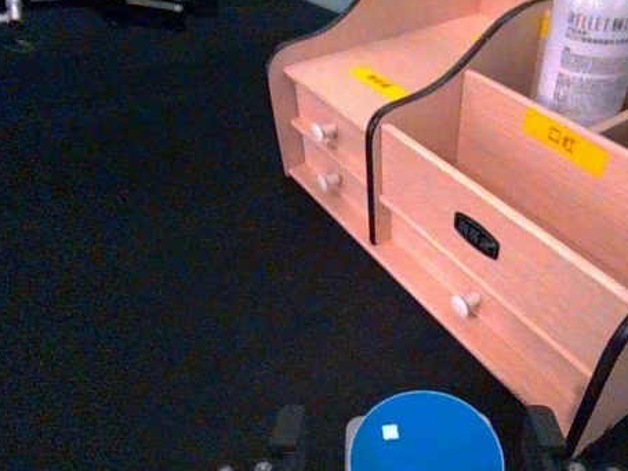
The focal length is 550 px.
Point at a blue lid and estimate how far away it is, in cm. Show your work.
Position in the image: (425, 453)
Edge pixels: (351, 462), (503, 462)
Span in pixels = 503 − 351 = 152 px
True span ≈ 5.1 cm
Depth = focal length × true span ÷ span in pixels = 550 × 5.1 ÷ 152 = 18.5 cm
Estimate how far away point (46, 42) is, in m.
0.607
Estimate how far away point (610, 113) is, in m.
0.274
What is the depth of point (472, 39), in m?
0.389
